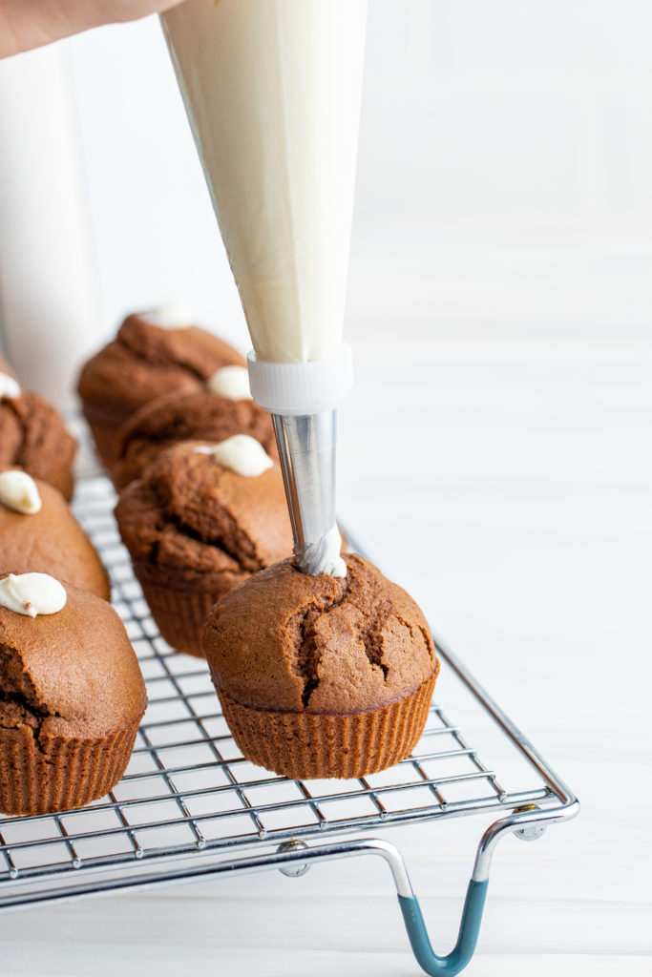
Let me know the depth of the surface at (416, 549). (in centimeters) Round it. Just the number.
78

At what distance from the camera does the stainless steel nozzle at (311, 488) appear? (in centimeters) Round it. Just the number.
50

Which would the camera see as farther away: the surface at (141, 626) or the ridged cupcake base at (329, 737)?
surface at (141, 626)

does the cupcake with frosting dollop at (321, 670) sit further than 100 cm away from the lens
No.

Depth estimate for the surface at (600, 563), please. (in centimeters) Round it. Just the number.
75

